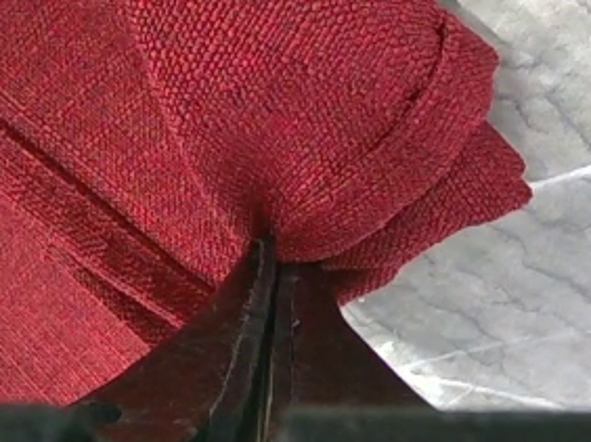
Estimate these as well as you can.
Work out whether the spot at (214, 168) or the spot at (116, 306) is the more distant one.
spot at (116, 306)

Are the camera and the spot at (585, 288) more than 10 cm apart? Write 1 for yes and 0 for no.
1

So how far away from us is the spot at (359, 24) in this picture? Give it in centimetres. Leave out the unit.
11.3

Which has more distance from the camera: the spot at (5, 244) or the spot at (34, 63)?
spot at (5, 244)

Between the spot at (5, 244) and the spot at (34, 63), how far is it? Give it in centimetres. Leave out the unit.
4.4

